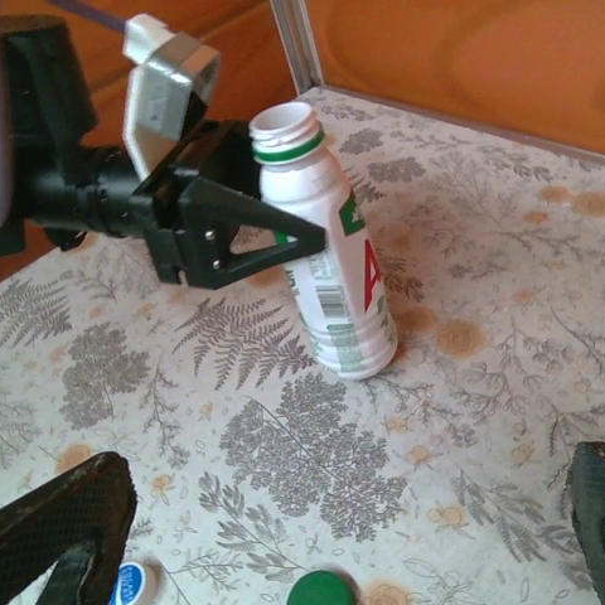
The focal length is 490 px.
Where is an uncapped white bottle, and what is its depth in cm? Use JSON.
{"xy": [338, 284], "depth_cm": 31.3}
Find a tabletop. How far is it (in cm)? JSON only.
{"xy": [542, 316], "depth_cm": 39.4}
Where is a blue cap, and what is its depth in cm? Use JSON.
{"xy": [132, 584], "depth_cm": 31.0}
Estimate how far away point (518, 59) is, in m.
0.555
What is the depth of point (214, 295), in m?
0.503
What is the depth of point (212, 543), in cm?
33.1
